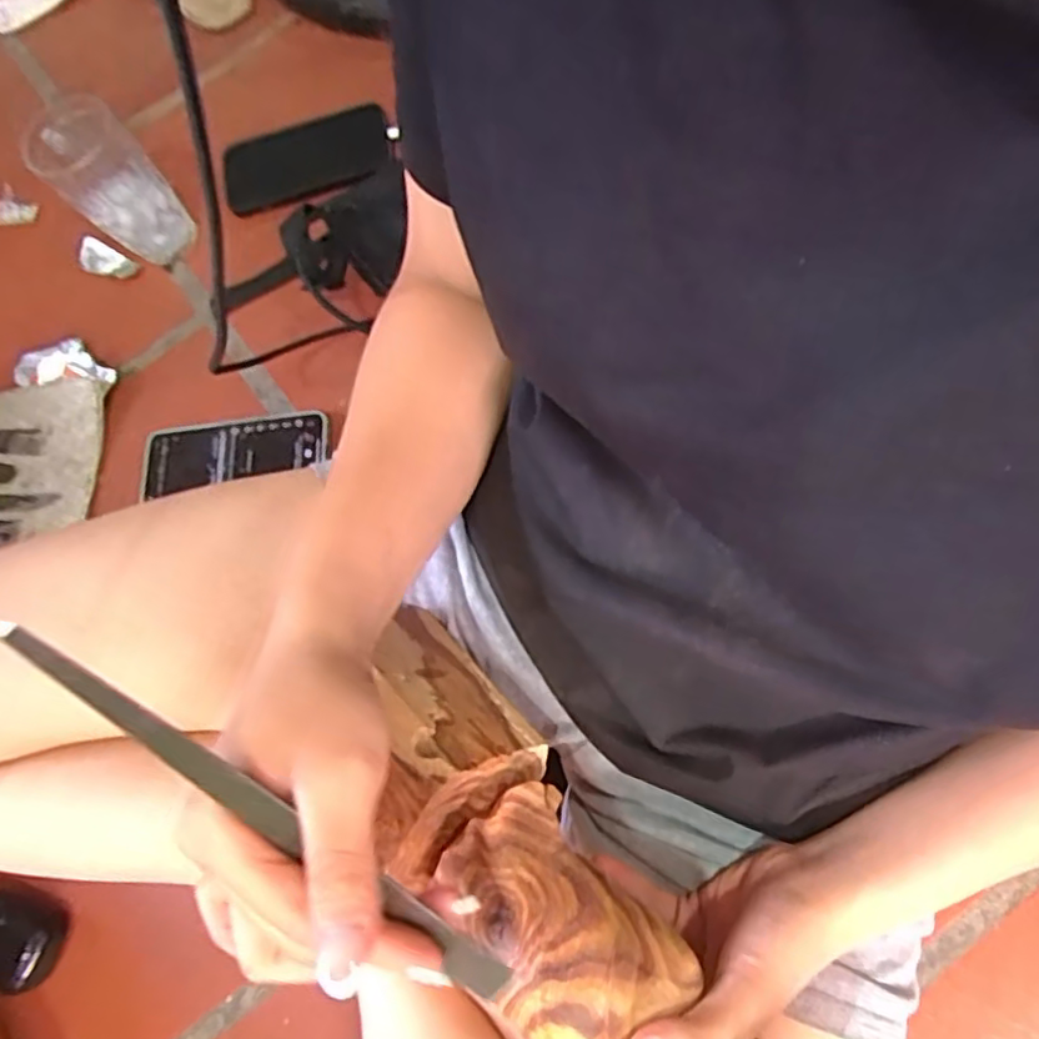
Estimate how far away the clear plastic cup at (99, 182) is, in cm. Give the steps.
Endpoints: (42, 113), (191, 247)
True size: about 17.5 cm
Size in the image = sqrt((191 - 42)^2 + (247 - 113)^2) = 200 px
Focal length: about 720 px
Depth = focal length * true size / size in the image = 720 * 17.5 / 200 = 63.0 cm
